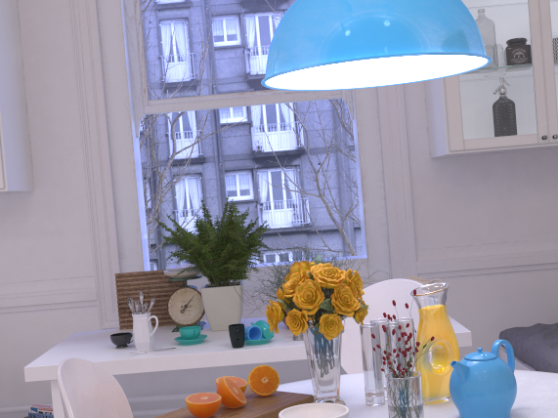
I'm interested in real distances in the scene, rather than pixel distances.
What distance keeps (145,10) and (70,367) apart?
265 centimetres

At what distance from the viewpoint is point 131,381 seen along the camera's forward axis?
3932 mm

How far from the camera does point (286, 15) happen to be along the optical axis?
208cm

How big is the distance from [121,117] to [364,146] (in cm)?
112

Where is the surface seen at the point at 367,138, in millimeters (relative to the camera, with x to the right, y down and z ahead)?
(404, -322, 3948)

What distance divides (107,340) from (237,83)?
139 centimetres

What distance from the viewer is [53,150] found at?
3911 millimetres

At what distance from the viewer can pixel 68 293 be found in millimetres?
3903

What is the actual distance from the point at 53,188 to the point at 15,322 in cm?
64

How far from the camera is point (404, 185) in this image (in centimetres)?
391

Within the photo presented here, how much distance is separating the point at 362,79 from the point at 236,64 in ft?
5.59

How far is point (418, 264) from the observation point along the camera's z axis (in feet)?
12.8

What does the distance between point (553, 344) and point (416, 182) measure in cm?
101

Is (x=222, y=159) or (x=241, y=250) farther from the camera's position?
(x=222, y=159)

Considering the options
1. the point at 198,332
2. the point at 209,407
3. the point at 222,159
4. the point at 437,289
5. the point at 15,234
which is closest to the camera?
the point at 209,407

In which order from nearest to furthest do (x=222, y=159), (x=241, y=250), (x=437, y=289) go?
(x=437, y=289) < (x=241, y=250) < (x=222, y=159)

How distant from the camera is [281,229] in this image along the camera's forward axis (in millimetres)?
7264

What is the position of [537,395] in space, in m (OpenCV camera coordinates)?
(0.59, 0.42, 1.98)

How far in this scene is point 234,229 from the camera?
327 cm

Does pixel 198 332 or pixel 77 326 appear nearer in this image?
pixel 198 332

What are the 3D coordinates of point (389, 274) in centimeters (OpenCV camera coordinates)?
(50, 30, 396)

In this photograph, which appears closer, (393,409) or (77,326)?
(393,409)

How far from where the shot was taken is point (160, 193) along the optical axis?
5217mm
